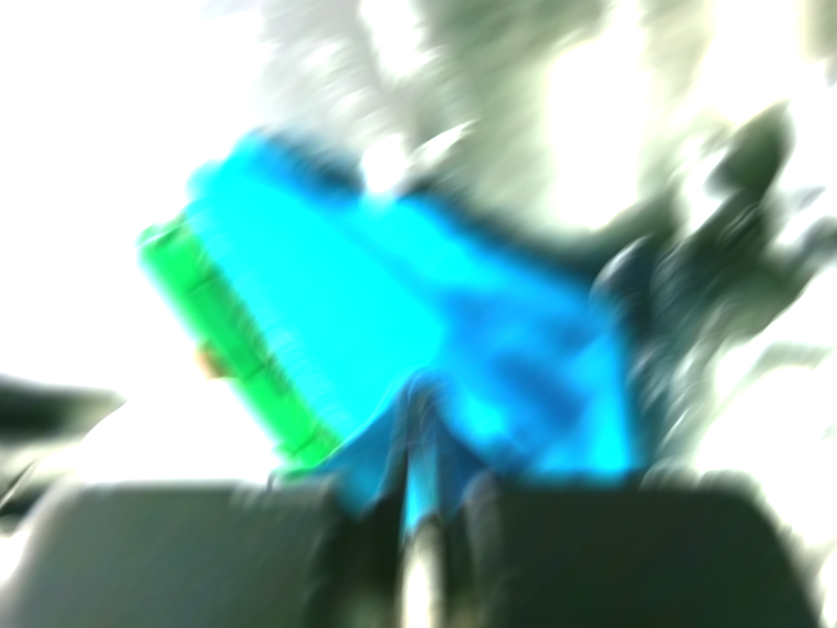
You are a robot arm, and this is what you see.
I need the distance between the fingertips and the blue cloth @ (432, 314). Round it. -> 0.02 meters.
